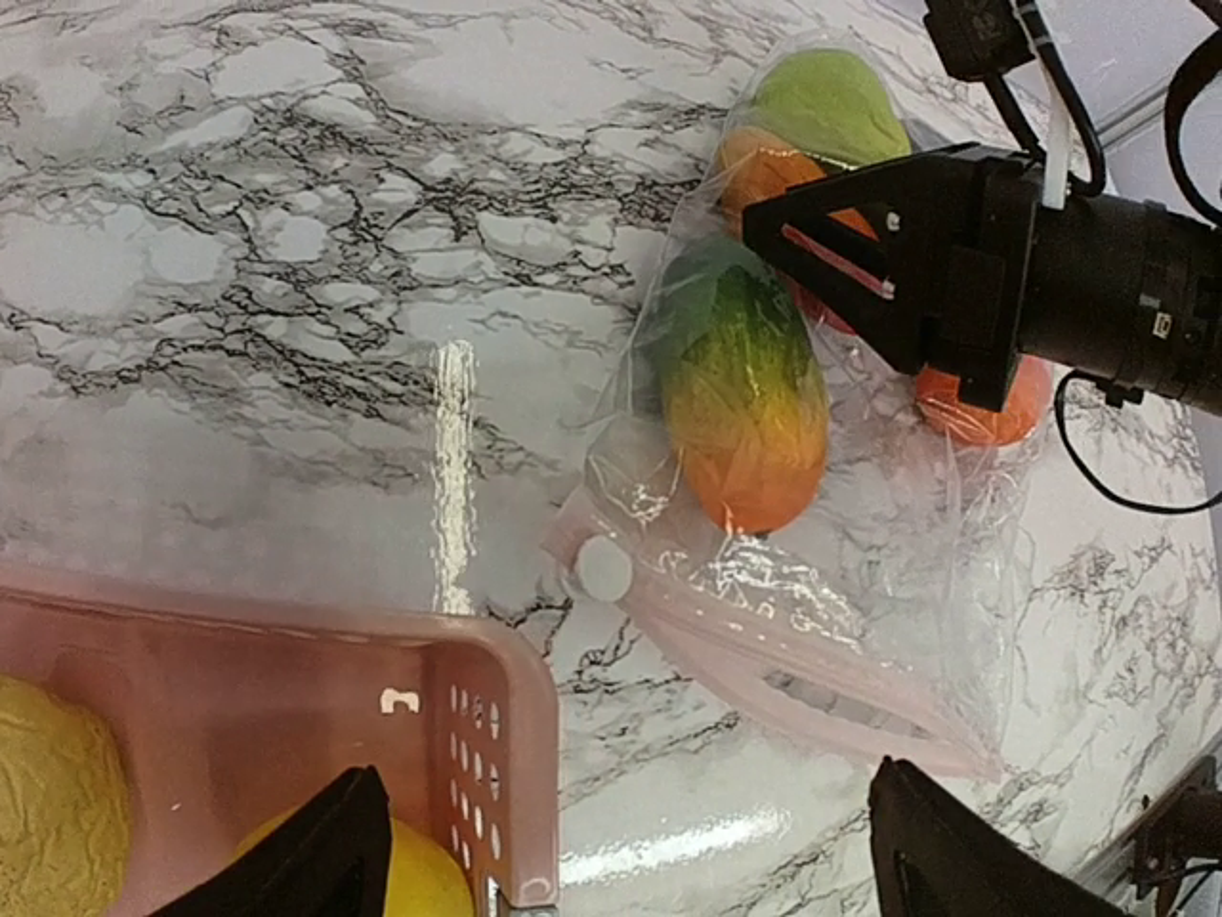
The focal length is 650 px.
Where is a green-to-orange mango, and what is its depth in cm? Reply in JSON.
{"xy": [745, 396], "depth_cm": 21.1}
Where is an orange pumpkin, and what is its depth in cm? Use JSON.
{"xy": [969, 425], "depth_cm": 29.3}
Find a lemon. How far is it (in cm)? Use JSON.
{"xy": [426, 887], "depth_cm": 13.5}
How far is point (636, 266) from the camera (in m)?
0.264
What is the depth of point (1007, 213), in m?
0.130
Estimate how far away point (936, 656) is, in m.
0.283
